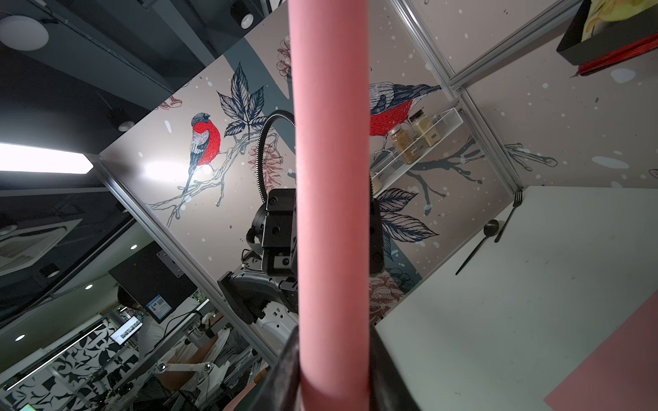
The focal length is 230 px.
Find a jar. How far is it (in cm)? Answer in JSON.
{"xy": [421, 124], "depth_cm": 69.4}
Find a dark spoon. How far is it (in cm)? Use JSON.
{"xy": [492, 226], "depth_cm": 70.6}
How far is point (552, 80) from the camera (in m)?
0.56
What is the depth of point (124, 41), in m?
2.48
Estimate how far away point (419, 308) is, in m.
0.68
